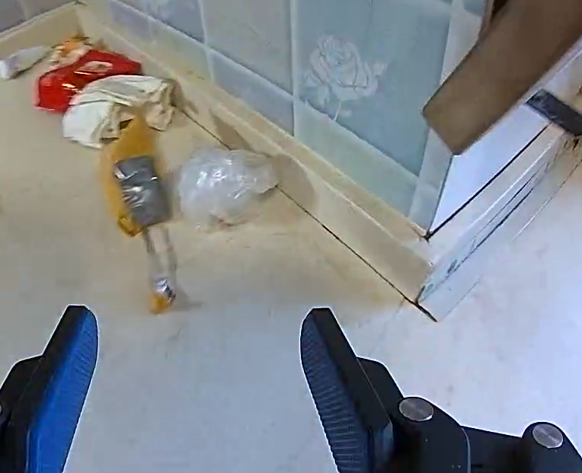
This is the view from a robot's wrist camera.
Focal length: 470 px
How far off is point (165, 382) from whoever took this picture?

10.1 inches

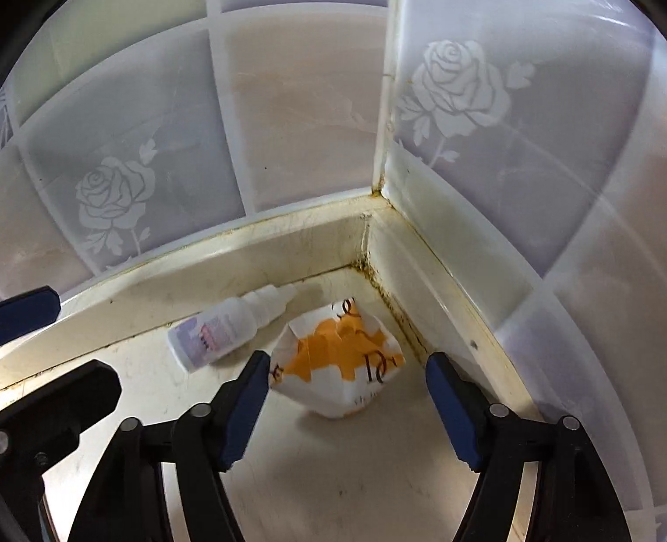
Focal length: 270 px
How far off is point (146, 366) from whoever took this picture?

5.2 inches

